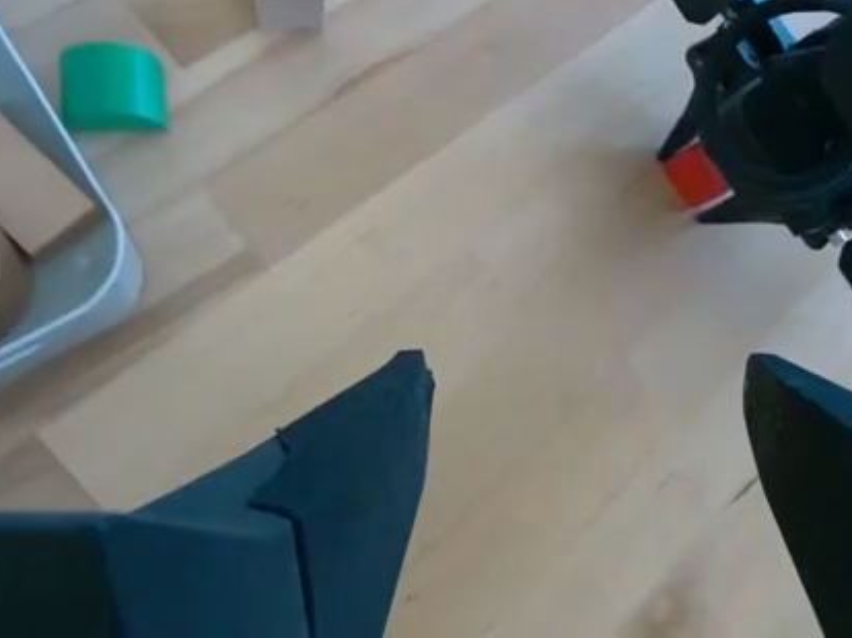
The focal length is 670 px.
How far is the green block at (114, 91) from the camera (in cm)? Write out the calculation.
Real size ≈ 3.5 cm
Edge pixels: (114, 44), (114, 130)
Size in the image = 130 − 44 = 86 px
Depth = focal length × real size ÷ size in the image = 670 × 3.5 ÷ 86 = 27.3 cm
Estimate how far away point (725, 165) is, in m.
0.254
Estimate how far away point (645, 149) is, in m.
0.371
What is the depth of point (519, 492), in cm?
31.5
